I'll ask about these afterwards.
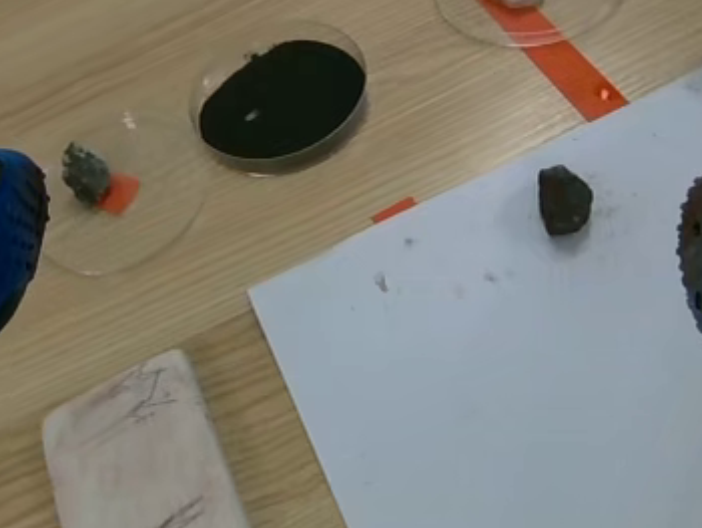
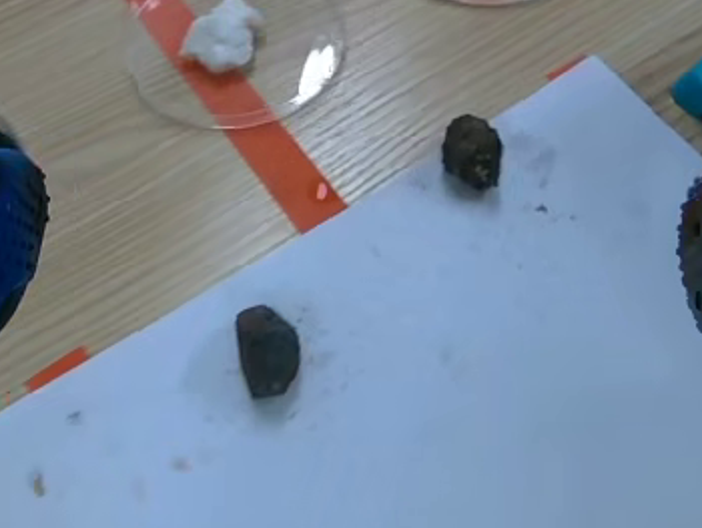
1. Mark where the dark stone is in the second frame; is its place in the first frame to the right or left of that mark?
Right.
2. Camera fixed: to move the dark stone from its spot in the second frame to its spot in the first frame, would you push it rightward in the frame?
Yes.
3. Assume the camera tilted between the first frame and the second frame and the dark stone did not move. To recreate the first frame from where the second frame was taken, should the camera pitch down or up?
Down.
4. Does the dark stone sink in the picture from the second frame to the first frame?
No.
